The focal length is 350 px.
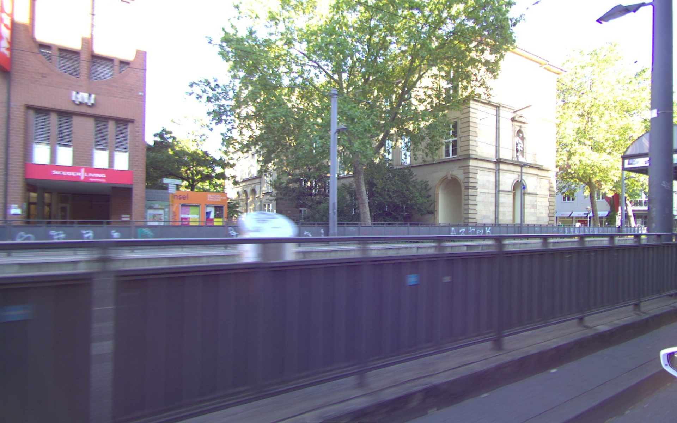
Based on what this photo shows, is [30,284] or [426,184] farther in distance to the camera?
[426,184]

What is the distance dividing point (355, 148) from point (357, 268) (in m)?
7.31

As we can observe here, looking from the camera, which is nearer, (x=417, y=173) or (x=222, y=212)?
(x=222, y=212)

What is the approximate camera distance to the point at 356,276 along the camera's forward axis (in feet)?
27.1

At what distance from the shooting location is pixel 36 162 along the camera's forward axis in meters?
16.7

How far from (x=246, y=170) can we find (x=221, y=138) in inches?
1075

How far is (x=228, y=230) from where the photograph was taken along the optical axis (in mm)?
12317

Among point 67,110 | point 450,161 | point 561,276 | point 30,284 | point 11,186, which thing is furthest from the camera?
point 450,161

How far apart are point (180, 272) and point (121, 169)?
1311 cm

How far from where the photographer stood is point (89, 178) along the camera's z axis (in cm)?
1779

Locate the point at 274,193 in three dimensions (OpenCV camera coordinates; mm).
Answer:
(-6710, -1976, 35208)

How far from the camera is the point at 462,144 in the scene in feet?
92.2

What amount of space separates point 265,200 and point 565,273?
39257 millimetres

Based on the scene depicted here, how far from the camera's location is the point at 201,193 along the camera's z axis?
77.2 ft

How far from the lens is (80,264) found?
27.5 ft

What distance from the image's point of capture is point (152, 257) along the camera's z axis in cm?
915

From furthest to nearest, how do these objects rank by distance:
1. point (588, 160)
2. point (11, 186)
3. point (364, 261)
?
point (588, 160) → point (11, 186) → point (364, 261)

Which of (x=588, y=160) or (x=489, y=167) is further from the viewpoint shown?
(x=588, y=160)

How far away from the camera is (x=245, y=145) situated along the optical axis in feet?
69.2

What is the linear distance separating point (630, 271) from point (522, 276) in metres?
2.39

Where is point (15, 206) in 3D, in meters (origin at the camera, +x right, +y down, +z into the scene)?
(-15.16, -0.35, 16.16)

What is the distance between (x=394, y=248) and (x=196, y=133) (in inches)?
930

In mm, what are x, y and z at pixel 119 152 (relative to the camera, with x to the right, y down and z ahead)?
(-11955, -3171, 18688)
